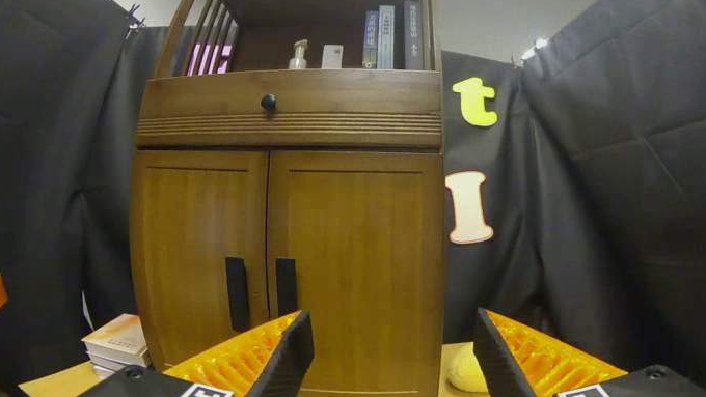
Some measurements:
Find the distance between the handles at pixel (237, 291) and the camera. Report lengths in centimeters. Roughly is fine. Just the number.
51
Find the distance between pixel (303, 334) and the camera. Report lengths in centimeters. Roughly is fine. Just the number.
15
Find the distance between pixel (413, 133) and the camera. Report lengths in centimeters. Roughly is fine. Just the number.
50
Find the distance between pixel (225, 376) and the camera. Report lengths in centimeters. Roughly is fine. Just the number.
9
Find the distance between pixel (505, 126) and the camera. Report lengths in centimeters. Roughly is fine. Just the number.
132
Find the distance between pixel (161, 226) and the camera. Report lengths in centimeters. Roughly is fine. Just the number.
55
